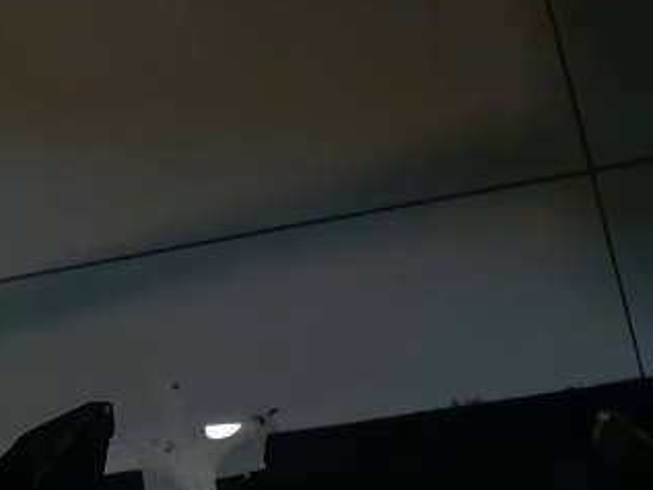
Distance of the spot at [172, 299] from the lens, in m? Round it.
Maybe 0.55 metres.
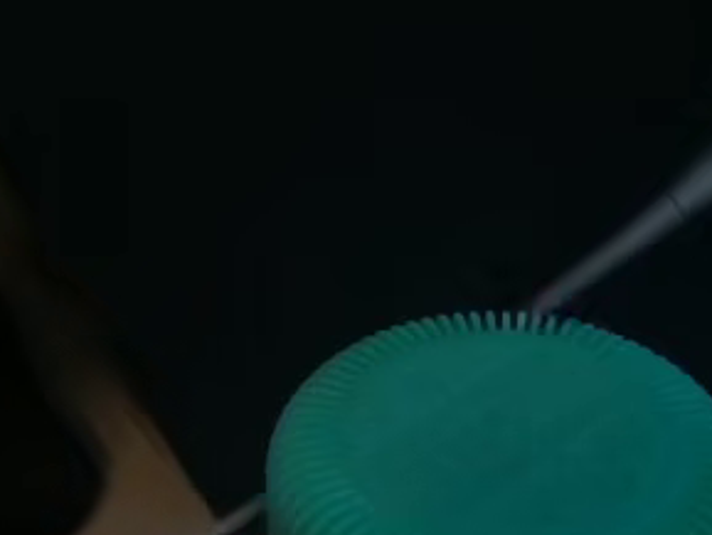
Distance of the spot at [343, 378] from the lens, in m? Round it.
Maybe 0.08 metres.
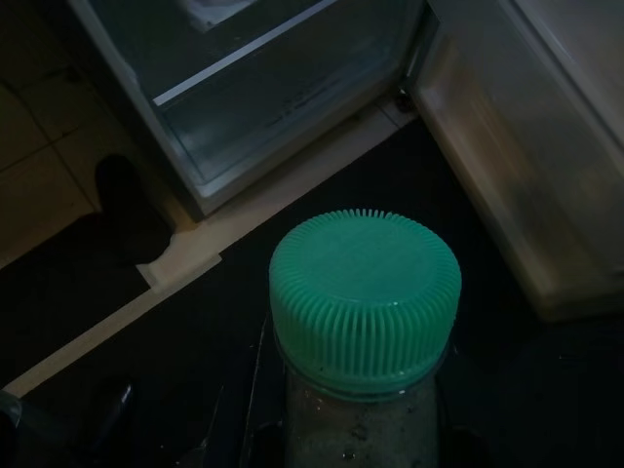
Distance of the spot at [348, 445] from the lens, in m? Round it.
Maybe 0.07 metres.
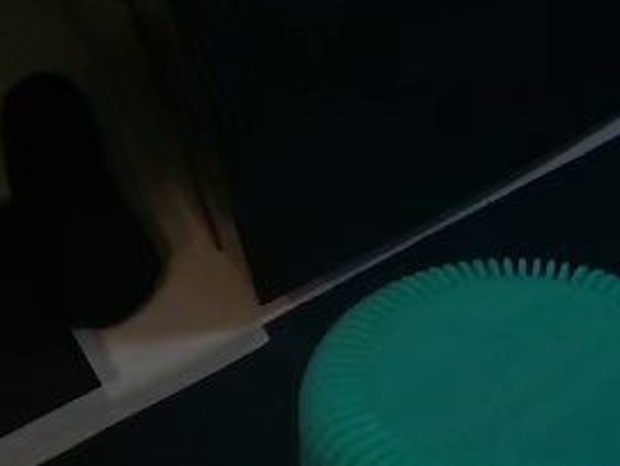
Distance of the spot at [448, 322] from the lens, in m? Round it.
Maybe 0.07 metres.
